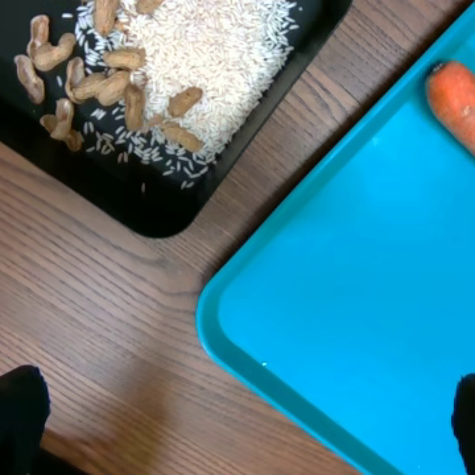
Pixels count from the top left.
Input: Suppose a robot must pull the carrot, not push it, so it ends up further off-centre in the image. Which side of the carrot should the gripper hold, right or left?
Output: right
Input: Placing a thin print of this photo face up on a lightbox and looking down, which side would the carrot appear on: right or left?
Output: right
